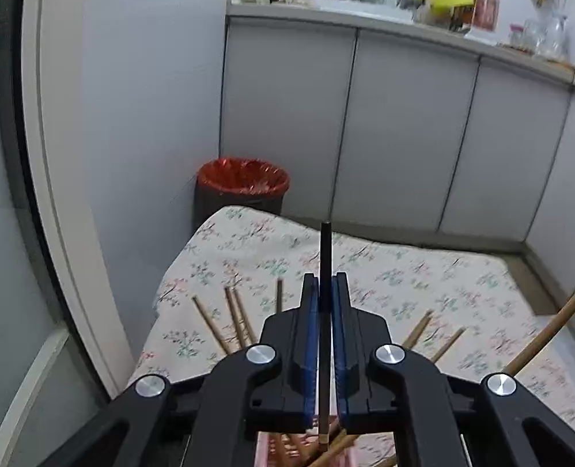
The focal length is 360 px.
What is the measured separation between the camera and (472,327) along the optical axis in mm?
495

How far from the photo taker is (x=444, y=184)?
111.6 centimetres

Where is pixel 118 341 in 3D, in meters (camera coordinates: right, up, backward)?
(-0.204, -0.132, -0.379)

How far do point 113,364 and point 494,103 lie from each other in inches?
47.01

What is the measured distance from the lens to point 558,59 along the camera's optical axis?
1.024 metres

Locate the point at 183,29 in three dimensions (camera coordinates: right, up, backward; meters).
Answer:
(-0.242, 0.441, -0.669)

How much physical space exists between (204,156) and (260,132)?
20.9 cm

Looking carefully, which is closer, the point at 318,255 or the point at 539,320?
the point at 318,255

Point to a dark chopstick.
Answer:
(325, 254)

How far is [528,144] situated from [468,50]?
401 millimetres

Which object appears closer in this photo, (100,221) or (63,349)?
(63,349)

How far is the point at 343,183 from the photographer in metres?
1.157

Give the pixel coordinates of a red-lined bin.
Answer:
[243, 182]

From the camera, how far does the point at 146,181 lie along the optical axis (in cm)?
67.4

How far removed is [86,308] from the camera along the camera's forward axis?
30.8 centimetres

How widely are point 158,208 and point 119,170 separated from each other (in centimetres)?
19.5

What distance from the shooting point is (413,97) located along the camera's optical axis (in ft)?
3.223

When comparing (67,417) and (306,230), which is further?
(306,230)

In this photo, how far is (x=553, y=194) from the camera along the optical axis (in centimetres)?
101.0
